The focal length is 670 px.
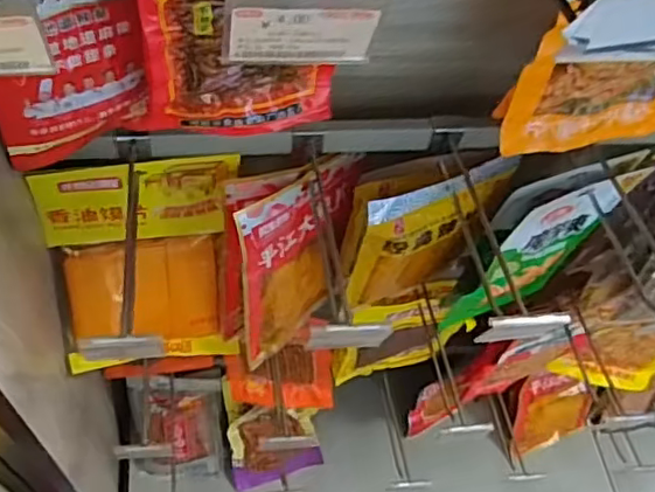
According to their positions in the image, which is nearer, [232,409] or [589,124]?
[589,124]

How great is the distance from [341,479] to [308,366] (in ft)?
1.254

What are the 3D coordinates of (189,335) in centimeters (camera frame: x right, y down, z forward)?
(-16.7, 10.8, 80.1)

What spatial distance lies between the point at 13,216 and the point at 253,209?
0.703 feet

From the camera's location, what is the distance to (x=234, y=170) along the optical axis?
26.79 inches

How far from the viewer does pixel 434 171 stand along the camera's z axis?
0.705 m

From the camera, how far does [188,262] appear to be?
2.475 ft

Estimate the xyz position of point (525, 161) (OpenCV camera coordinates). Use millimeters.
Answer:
(203, -87, 722)

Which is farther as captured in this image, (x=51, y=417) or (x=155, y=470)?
(x=155, y=470)

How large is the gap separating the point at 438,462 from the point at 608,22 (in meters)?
1.146

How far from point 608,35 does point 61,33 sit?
1.194ft

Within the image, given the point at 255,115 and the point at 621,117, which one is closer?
the point at 255,115

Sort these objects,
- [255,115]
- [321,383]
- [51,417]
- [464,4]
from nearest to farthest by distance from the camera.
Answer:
[255,115] < [464,4] < [51,417] < [321,383]

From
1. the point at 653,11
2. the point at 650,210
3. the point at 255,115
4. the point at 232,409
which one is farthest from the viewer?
the point at 232,409

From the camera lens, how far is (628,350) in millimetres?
1138

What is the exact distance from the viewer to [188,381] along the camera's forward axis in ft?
3.604

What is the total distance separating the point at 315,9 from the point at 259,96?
1.007 ft

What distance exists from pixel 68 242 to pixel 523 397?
35.44 inches

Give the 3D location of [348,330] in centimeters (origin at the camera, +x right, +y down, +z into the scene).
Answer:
(1.4, 6.1, 49.8)

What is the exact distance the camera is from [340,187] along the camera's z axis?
0.727 metres

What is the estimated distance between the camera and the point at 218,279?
0.755m

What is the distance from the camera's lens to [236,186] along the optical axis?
25.20 inches

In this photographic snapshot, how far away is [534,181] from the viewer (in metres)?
0.723
